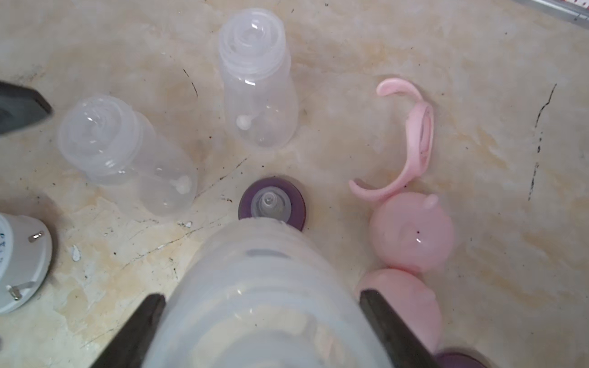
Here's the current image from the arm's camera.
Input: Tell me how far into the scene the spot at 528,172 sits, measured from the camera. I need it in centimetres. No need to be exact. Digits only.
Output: 36
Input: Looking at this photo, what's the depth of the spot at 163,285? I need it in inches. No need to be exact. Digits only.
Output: 12
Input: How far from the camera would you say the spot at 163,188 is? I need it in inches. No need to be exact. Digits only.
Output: 10
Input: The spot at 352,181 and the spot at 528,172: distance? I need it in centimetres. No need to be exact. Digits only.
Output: 19
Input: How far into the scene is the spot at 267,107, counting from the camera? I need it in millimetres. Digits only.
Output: 273
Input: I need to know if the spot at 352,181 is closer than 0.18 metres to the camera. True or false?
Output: False
